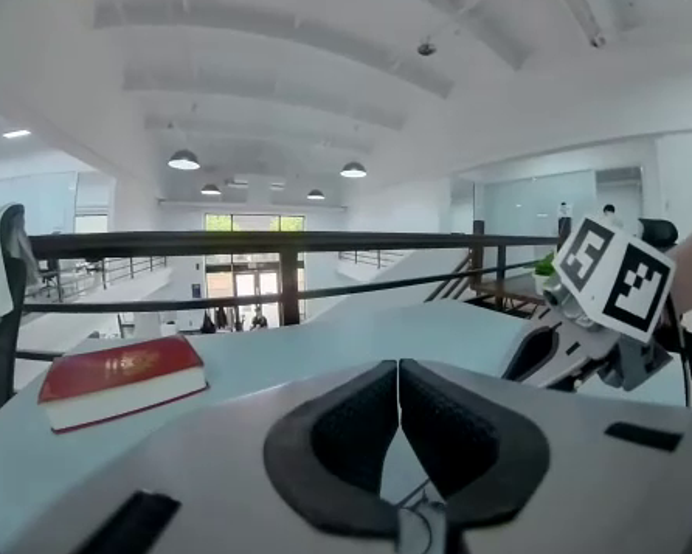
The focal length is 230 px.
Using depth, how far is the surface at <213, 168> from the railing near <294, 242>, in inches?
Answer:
The 3D distance between the surface at <213, 168> and the railing near <294, 242> comes to 234.5 inches.
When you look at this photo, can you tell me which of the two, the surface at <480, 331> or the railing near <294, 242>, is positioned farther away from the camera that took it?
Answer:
Of the surface at <480, 331> and the railing near <294, 242>, the one sitting further away is the railing near <294, 242>.
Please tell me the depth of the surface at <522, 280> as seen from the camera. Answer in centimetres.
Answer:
The surface at <522, 280> lies at roughly 125.1 centimetres from the camera.
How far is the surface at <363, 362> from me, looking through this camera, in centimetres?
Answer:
The camera is separated from the surface at <363, 362> by 47.5 centimetres.
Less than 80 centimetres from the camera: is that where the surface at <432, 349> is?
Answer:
yes
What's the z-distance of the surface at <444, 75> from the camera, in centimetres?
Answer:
Seen from the camera, the surface at <444, 75> lies at a depth of 298.7 centimetres.
